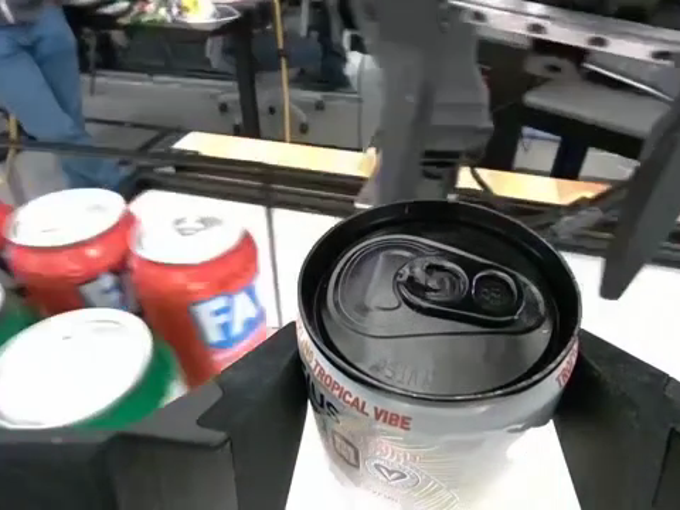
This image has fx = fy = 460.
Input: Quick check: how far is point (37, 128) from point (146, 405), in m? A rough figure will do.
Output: 1.82 m
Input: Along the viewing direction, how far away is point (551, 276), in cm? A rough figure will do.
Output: I'd estimate 9 cm.
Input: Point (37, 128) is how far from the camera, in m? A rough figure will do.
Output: It's 1.64 m away.
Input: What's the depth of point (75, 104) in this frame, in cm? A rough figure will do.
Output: I'd say 172 cm.
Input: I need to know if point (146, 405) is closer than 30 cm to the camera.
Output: yes
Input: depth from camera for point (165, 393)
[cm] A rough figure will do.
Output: It's about 18 cm away.
